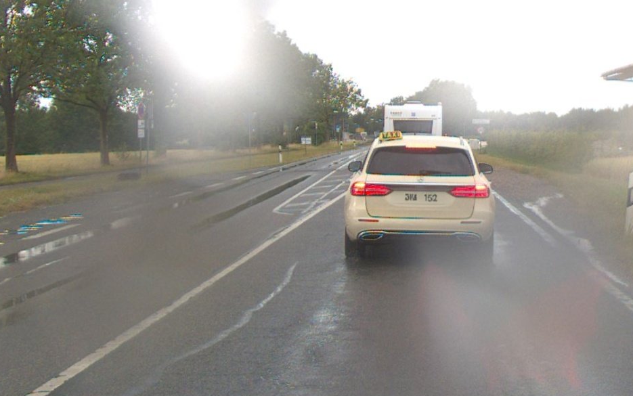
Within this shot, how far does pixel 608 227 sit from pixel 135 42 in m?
49.5

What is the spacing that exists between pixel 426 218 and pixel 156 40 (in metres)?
53.7

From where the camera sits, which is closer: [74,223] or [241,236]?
[241,236]

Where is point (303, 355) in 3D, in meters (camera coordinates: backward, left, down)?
(-7.61, 0.08, 1.02)

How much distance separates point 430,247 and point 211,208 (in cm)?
1165

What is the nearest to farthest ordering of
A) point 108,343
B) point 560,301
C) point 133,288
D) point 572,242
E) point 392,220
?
point 108,343 < point 560,301 < point 133,288 < point 392,220 < point 572,242

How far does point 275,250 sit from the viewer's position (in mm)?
14326

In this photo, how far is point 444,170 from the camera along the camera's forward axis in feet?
41.0

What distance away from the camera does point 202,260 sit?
44.1ft

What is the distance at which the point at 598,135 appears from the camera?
49653mm

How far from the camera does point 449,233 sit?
486 inches

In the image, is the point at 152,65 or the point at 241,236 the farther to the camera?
the point at 152,65

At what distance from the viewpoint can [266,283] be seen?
11.3 m

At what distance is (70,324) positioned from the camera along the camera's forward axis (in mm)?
9200

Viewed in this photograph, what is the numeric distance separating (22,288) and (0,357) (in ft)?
12.8

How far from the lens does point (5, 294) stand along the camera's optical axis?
11430 mm

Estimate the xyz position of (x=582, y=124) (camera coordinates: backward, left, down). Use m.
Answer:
(-50.81, -12.57, -3.30)

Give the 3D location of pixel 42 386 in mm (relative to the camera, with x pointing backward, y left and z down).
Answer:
(-6934, 1648, 1085)

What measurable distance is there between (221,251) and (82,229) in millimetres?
5936

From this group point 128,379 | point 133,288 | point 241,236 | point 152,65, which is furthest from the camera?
point 152,65

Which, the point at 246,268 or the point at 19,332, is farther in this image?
the point at 246,268

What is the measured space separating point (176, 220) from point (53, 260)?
20.6 ft

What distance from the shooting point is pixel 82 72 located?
170 ft
